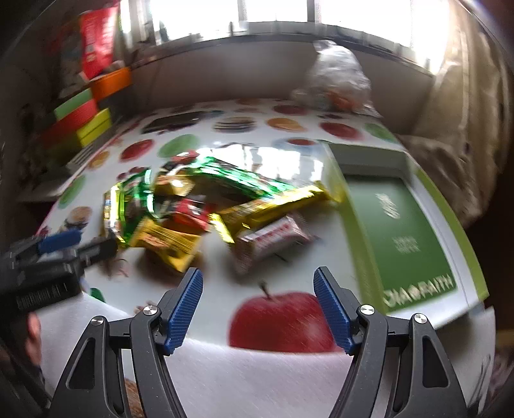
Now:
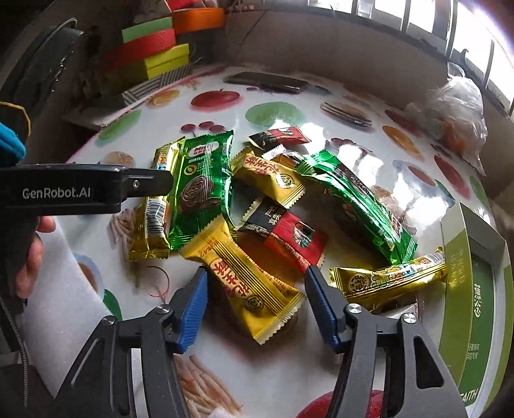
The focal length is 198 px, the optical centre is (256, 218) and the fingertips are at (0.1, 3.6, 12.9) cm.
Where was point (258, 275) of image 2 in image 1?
[170, 234]
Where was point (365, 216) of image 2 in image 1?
[234, 181]
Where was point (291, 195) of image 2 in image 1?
[185, 188]
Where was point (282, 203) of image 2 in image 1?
[180, 194]
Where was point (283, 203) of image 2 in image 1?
[180, 194]
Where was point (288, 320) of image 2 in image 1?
[197, 253]
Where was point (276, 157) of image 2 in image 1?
[177, 172]
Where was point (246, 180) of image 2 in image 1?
[161, 192]
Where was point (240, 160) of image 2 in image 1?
[155, 182]
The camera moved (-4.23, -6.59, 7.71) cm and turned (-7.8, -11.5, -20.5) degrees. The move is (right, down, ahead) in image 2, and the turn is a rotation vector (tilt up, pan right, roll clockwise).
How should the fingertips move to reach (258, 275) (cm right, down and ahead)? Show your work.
Match in image 1: (170, 234)
Lens distortion: small
Without the rotation = (170, 234) rotated by (7.8, 11.5, 20.5) degrees = (217, 185)
Disparity in y = 185 − 275 = -90 px
Pixels from centre = 185 − 218 = -33 px
Depth = (focal length × move down − pixels from centre × move ahead) / disparity = (198 × (-6.59) − (-33) × 7.71) / (-90) = (-1304.82 − (-254.43)) / (-90) = -1050.39 / (-90) = 11.7 cm
Right of the camera = (x − centre x) × depth / focal length = (258 − 256) × 11.7 / 198 = 0.1 cm
Down from the camera = (y − centre y) × depth / focal length = (275 − 218) × 11.7 / 198 = 3.4 cm
From the fingertips = (right, down, depth) − fingertips = (0.1, 3.4, 11.7) − (0.1, 3.6, 12.9) = (0.0, -0.2, -1.2) cm
Between the fingers? yes
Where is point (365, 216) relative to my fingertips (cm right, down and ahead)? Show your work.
Match in image 1: (234, 181)
Lens distortion: too large to triangulate
Depth by eye ≈ 12.8 cm
Right of the camera ≈ 7.9 cm
Down from the camera ≈ -0.2 cm
From the fingertips = (right, down, depth) − fingertips = (7.9, -0.2, 12.8) − (0.1, 3.6, 12.9) = (7.8, -3.8, -0.1) cm
Between the fingers? no
